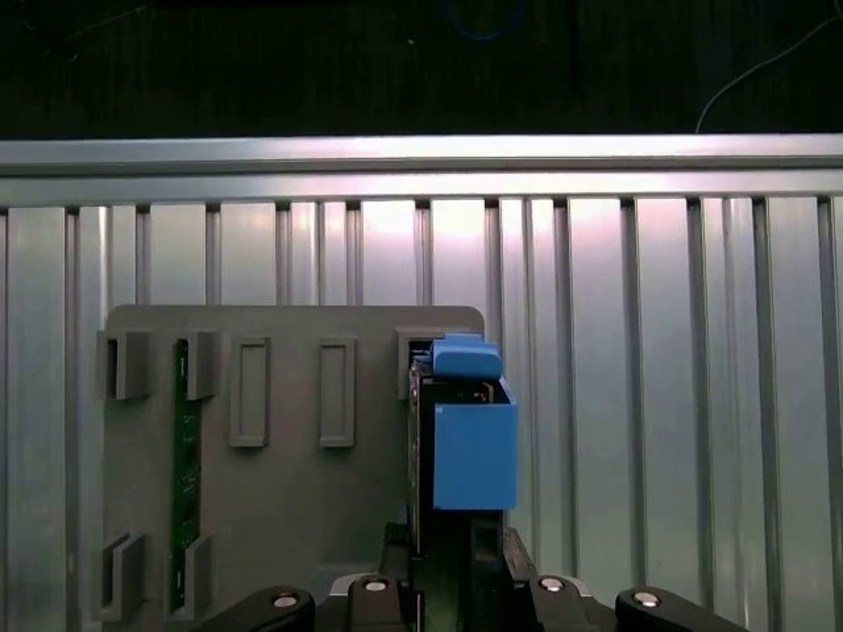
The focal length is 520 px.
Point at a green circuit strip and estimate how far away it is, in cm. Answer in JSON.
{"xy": [186, 411], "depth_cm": 26.9}
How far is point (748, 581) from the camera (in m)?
0.298
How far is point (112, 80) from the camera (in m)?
1.117
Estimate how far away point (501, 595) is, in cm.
12.1
